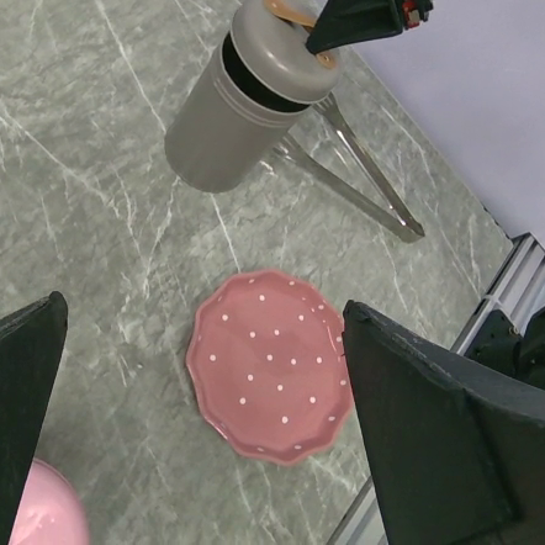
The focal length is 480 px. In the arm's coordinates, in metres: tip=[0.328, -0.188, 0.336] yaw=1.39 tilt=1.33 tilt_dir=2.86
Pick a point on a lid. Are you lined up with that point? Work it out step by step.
Lid: at (269, 42)
Going straight down, the gripper lands at: (68, 412)
Gap right in the picture ≈ 0.093 m
Gap up in the picture ≈ 0.274 m
Picture right, in the arm's axes = (cos(yaw), sin(yaw)) = (cos(1.39), sin(1.39)) = (0.180, 0.984)
Picture up, in the arm's axes = (-sin(yaw), cos(yaw)) = (-0.984, 0.180)
Move = gap right × picture right + gap up × picture up = 0.093 × (0.180, 0.984) + 0.274 × (-0.984, 0.180) = (-0.253, 0.141) m
Target = tip + move = (0.328, -0.188) + (-0.253, 0.141) = (0.075, -0.047) m
Distance to move = √((-0.253)² + 0.141²) = 0.290 m
Lined up (within 0.02 m)? 0.290 ≥ 0.02, so no
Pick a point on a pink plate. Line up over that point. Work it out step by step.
Pink plate: at (264, 356)
Going straight down, the gripper lands at: (68, 412)
Gap right in the picture ≈ 0.189 m
Gap up in the picture ≈ 0.066 m
Picture right, in the arm's axes = (cos(yaw), sin(yaw)) = (cos(1.39), sin(1.39)) = (0.180, 0.984)
Picture up, in the arm's axes = (-sin(yaw), cos(yaw)) = (-0.984, 0.180)
Move = gap right × picture right + gap up × picture up = 0.189 × (0.180, 0.984) + 0.066 × (-0.984, 0.180) = (-0.031, 0.198) m
Target = tip + move = (0.328, -0.188) + (-0.031, 0.198) = (0.297, 0.010) m
Distance to move = √((-0.031)² + 0.198²) = 0.200 m
Lined up before the move (within 0.02 m)? 0.200 ≥ 0.02, so no
